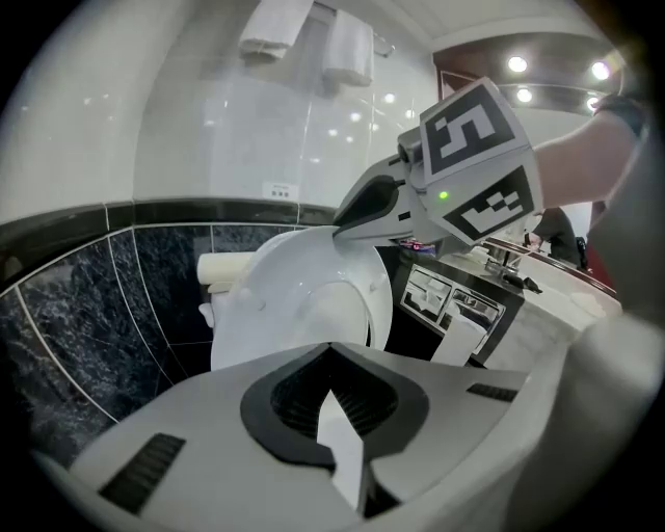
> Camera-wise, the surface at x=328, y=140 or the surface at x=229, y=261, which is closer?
The surface at x=229, y=261.
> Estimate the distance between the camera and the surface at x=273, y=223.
About 424 mm.
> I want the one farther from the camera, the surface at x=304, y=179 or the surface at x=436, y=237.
The surface at x=304, y=179.
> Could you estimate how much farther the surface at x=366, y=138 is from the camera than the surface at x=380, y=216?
About 304 mm.
